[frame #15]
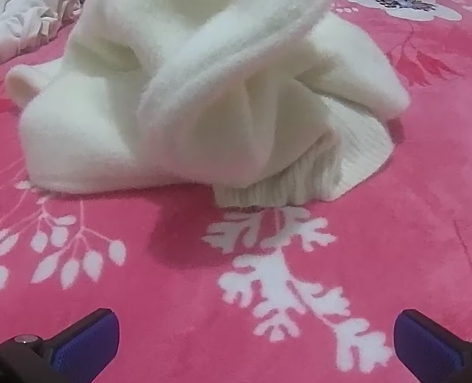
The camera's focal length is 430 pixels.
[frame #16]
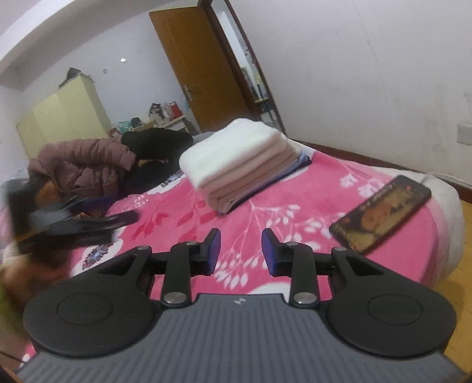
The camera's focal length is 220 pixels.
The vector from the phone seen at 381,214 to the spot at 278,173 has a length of 10.2in.
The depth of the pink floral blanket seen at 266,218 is 14.9in.
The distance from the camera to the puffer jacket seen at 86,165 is 34.7in.
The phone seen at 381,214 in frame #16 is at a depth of 9.9in.
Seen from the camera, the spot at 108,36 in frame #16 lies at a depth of 76.6in.
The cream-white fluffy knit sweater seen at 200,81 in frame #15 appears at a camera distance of 7.2in.
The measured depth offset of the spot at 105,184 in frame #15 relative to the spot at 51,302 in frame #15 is 2.6in.
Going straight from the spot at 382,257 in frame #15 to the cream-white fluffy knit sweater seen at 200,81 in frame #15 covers 5.6in.
